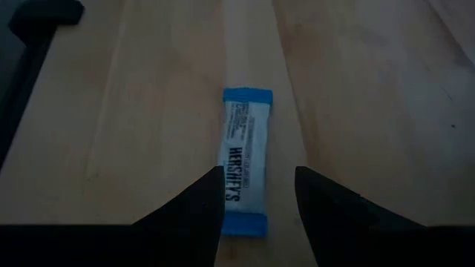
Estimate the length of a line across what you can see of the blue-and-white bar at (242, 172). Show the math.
Real span: about 9.2 cm
Edge pixels: (240, 235), (247, 87)
Span in pixels = sqrt((247 - 240)^2 + (235 - 87)^2) = 148 px
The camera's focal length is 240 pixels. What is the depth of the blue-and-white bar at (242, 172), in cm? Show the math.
Depth = focal length * real span / span in pixels = 240 * 9.2 / 148 = 14.9 cm
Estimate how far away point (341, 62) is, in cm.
18.2
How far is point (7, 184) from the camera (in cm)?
14.6
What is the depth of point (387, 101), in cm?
16.4
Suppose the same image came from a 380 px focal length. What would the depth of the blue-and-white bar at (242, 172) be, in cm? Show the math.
Depth = focal length * real span / span in pixels = 380 * 9.2 / 148 = 23.6 cm
